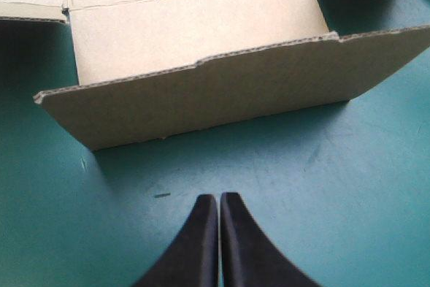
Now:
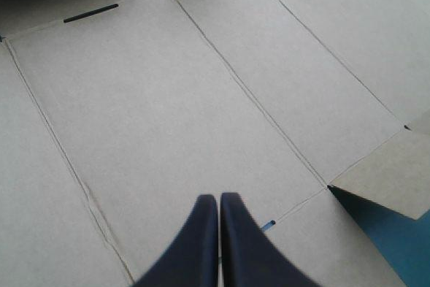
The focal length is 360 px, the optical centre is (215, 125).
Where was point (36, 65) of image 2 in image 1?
out of view
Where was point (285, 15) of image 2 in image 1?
out of view
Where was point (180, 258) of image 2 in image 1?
on the gripper
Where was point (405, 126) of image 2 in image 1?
out of view
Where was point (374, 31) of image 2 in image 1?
out of view
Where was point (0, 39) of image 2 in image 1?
out of view
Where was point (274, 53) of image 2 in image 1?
out of view
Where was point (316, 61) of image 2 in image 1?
out of view
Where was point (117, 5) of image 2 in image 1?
out of view
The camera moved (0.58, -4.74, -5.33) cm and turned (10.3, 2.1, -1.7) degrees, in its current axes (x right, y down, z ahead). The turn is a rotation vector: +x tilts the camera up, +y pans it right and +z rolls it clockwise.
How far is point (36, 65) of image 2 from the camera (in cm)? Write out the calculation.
In image 1: out of view, so can't triangulate
Depth by eye ≈ 34.5 cm
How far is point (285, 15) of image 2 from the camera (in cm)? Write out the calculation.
In image 1: out of view, so can't triangulate
Depth by eye ≈ 42.4 cm
